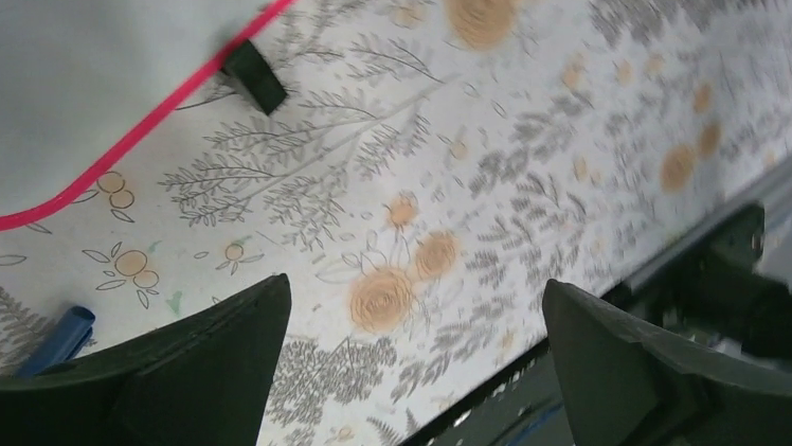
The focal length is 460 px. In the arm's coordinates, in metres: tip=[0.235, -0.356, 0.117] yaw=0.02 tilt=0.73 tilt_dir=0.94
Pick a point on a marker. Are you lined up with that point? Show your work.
Marker: at (72, 331)
Going straight down, the gripper lands at: (322, 216)
Error right in the picture ≈ -0.113 m
Error up in the picture ≈ -0.034 m
Picture right, in the arm's axes = (cos(yaw), sin(yaw)) = (cos(0.02), sin(0.02)) = (1.000, 0.020)
Picture up, in the arm's axes = (-sin(yaw), cos(yaw)) = (-0.020, 1.000)
Move = error right × picture right + error up × picture up = -0.113 × (1.000, 0.020) + (-0.034) × (-0.020, 1.000) = (-0.112, -0.036) m
Target = tip + move = (0.235, -0.356) + (-0.112, -0.036) = (0.123, -0.392) m
Distance to move = √((-0.112)² + (-0.036)²) = 0.118 m
Lined up (within 0.02 m)? 0.118 ≥ 0.02, so no
